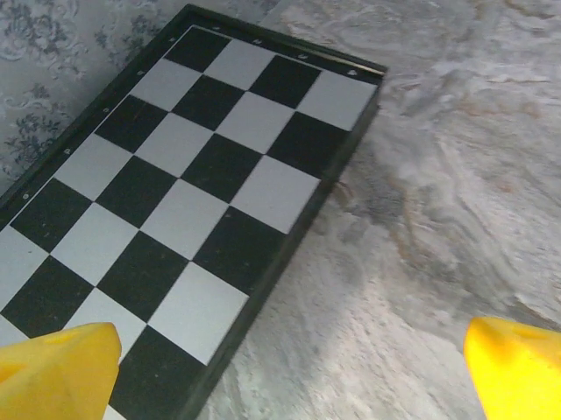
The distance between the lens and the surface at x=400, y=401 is 19.3cm.
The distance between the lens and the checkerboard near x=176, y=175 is 22.2cm.
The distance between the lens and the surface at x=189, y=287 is 19.0cm.
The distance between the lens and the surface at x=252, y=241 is 19.8cm.
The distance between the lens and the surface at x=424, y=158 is 25.4cm.
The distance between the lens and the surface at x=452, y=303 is 21.1cm.
